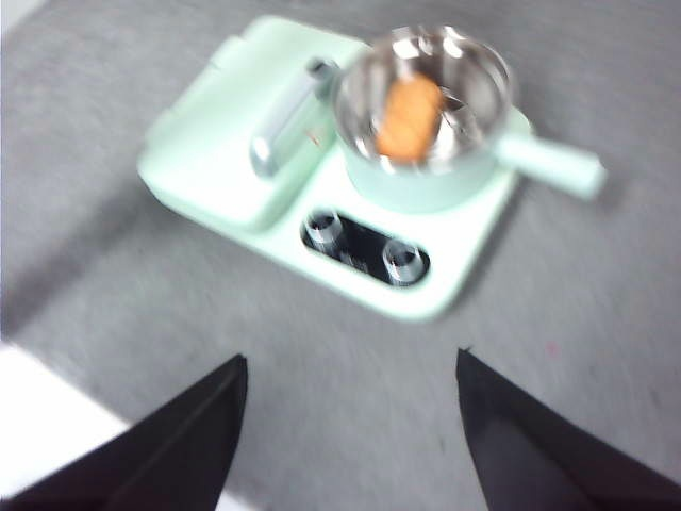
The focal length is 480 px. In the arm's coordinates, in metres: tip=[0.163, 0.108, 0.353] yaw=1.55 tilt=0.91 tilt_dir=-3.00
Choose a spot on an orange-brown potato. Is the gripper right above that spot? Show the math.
Orange-brown potato: at (412, 118)
Going straight down, the gripper lands at: (424, 483)
Gap right in the image ~ 0.017 m, ignoring height (the point only appears left of the landing spot because of the viewpoint)
Gap up in the image ~ 0.271 m
Image right, in the arm's axes = (cos(yaw), sin(yaw)) = (cos(1.55), sin(1.55)) = (0.021, 1.000)
Image up, in the arm's axes = (-sin(yaw), cos(yaw)) = (-1.000, 0.021)
Move = gap right * image right + gap up * image up = 0.017 * (0.021, 1.000) + 0.271 * (-1.000, 0.021) = (-0.271, 0.023) m
New position = tip + move = (0.163, 0.108) + (-0.271, 0.023) = (-0.108, 0.131) m
Distance to move = sqrt((-0.271)**2 + 0.023**2) = 0.272 m
Lined up (within 0.02 m)? 0.272 >= 0.02, so no
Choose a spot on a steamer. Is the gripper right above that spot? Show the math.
Steamer: at (426, 171)
Going straight down, the gripper lands at: (424, 483)
Gap right in the image ~ 0.025 m
Gap up in the image ~ 0.219 m
Image right, in the arm's axes = (cos(yaw), sin(yaw)) = (cos(1.55), sin(1.55)) = (0.021, 1.000)
Image up, in the arm's axes = (-sin(yaw), cos(yaw)) = (-1.000, 0.021)
Move = gap right * image right + gap up * image up = 0.025 * (0.021, 1.000) + 0.219 * (-1.000, 0.021) = (-0.218, 0.030) m
New position = tip + move = (0.163, 0.108) + (-0.218, 0.030) = (-0.055, 0.138) m
Distance to move = sqrt((-0.218)**2 + 0.030**2) = 0.220 m
Lined up (within 0.02 m)? 0.220 >= 0.02, so no
